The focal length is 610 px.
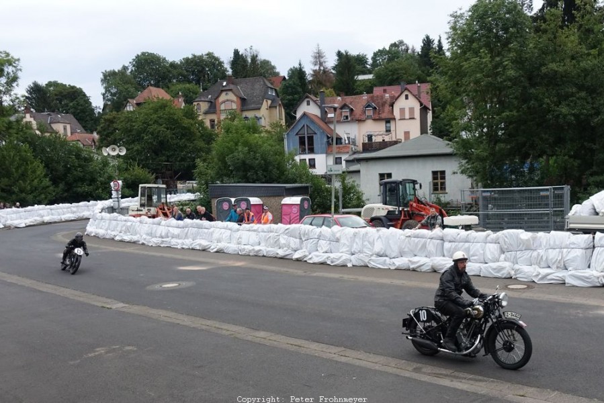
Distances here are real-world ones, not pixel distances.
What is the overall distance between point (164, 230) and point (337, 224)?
801 cm

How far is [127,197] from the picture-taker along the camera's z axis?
6066 centimetres

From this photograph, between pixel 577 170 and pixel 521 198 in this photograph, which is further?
pixel 577 170

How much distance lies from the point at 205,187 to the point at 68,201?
25083 mm

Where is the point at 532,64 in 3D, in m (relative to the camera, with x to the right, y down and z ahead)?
(11.39, -6.79, 29.95)

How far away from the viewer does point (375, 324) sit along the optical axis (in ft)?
32.9

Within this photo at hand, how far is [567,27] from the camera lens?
3806cm

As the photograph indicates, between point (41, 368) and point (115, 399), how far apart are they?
2.00 metres

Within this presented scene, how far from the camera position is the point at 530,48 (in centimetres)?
2972

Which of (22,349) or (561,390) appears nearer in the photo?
(561,390)

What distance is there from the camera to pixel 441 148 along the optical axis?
4119 cm

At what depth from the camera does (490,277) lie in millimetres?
14336

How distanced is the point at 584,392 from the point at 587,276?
6885mm

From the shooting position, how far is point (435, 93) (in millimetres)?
36312

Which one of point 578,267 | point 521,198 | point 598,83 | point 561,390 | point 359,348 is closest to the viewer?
point 561,390

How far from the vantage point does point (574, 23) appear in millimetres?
35344

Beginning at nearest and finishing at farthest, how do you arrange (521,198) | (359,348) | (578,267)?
(359,348), (578,267), (521,198)

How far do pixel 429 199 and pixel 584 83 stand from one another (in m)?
12.3

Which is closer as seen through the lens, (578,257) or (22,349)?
(22,349)

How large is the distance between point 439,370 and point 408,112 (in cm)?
7354

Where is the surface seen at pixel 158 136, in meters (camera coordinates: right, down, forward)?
(-18.30, -8.29, 77.50)

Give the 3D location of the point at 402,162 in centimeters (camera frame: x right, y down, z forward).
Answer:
(696, -272, 4188)

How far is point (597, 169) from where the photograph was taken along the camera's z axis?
29453 mm
